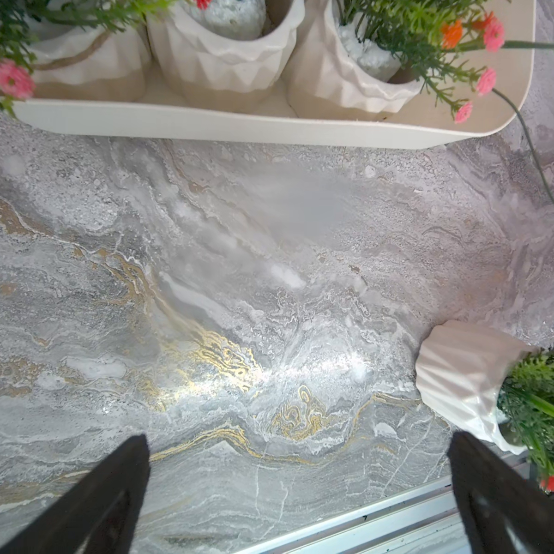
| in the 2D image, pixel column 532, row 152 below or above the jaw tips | above |
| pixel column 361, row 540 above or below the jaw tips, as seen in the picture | below |
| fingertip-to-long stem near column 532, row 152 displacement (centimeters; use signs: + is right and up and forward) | [24.8, 4.5, 28.7] |
